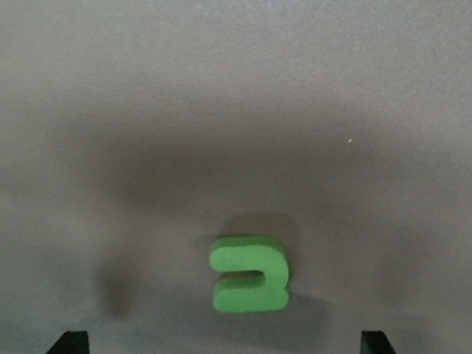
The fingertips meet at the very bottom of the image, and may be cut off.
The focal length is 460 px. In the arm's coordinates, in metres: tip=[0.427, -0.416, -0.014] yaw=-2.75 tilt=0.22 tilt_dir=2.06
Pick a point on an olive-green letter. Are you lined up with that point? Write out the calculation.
Olive-green letter: pixel (273, 276)
Spot straight below the gripper: (226, 340)
Gap right in the picture: about 0.017 m
Gap up in the picture: about 0.033 m
Picture right, in the arm's axes = (cos(yaw), sin(yaw)) = (cos(-2.75), sin(-2.75)) = (-0.924, -0.382)
Picture up, in the arm's axes = (-sin(yaw), cos(yaw)) = (0.382, -0.924)
Move = gap right * picture right + gap up * picture up = 0.017 * (-0.924, -0.382) + 0.033 * (0.382, -0.924) = (-0.003, -0.037) m
Target = tip + move = (0.427, -0.416) + (-0.003, -0.037) = (0.424, -0.453) m
Length of the move = sqrt((-0.003)^2 + (-0.037)^2) = 0.037 m
Lined up (within 0.02 m)? 0.037 >= 0.02, so no
